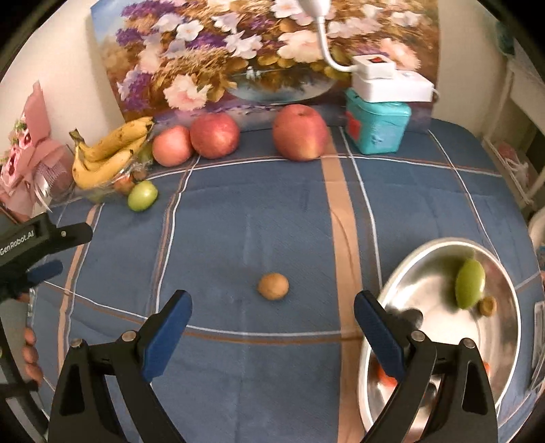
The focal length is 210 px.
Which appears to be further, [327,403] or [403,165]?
[403,165]

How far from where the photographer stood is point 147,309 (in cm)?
19.7

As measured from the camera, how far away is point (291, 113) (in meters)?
0.23

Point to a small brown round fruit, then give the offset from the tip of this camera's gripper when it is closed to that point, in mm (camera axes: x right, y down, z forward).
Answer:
(273, 286), offset (1, 9, 47)

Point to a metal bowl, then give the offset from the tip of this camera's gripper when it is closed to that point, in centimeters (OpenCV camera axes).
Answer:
(426, 283), offset (15.9, 1.5, 3.9)

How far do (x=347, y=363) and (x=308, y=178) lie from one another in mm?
208

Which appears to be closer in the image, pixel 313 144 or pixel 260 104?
pixel 313 144

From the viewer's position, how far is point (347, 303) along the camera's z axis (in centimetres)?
17.5

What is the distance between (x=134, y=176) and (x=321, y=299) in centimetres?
32.7

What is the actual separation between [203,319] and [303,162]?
223 millimetres

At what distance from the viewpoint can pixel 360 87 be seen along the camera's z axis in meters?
0.19

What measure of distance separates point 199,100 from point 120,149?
6.28 inches

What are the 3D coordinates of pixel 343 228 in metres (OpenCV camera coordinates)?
(0.074, -0.005, 0.206)

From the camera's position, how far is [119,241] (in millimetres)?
250

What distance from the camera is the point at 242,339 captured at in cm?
17.4

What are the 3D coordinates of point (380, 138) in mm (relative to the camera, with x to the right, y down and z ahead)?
(150, -131, 238)

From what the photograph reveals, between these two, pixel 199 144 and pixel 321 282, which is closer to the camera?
pixel 321 282

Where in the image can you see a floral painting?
(238,51)

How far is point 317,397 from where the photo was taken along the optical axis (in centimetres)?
13.7

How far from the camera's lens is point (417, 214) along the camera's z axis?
203mm
